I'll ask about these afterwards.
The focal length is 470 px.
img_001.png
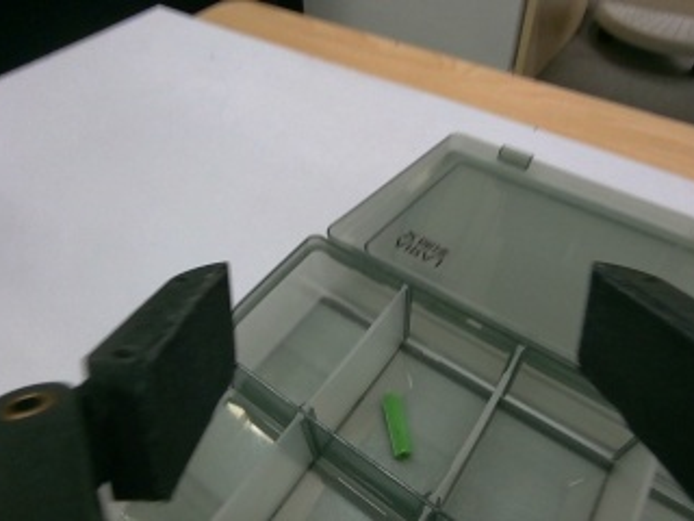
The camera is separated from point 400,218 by 9.8 inches.
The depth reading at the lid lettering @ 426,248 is 9.5 inches.
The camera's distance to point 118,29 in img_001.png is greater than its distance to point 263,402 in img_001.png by 10.9 inches.
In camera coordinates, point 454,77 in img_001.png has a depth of 15.9 inches.
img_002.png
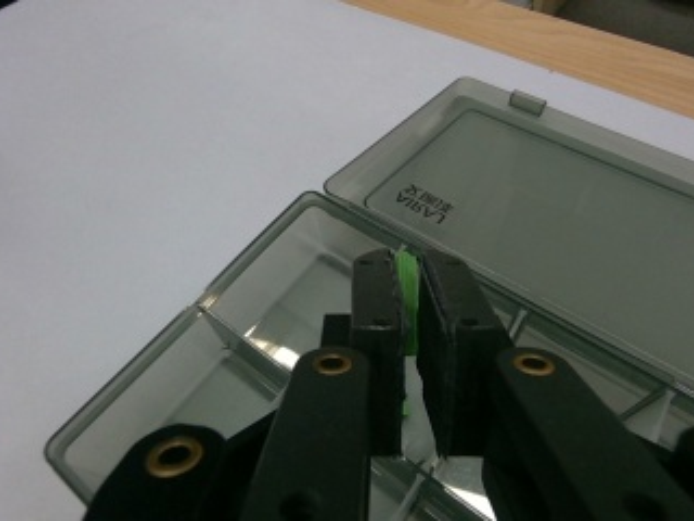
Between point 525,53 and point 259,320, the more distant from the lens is point 525,53.
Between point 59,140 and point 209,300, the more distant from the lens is point 59,140.
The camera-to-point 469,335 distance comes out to 2.6 inches.
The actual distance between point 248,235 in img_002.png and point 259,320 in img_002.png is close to 2.0 inches.
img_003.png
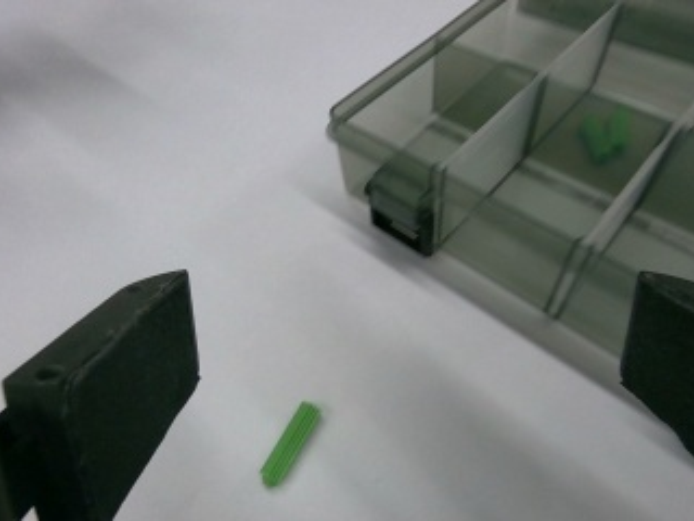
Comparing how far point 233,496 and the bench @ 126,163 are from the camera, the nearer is point 233,496.
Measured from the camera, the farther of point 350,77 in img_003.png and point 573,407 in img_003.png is point 350,77 in img_003.png.
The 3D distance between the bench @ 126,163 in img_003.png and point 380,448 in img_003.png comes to 7.1 inches.
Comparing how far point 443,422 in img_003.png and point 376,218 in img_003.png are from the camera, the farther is point 376,218 in img_003.png.
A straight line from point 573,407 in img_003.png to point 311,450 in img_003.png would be 3.1 inches long.
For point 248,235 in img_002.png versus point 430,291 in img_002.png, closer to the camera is point 430,291 in img_002.png.
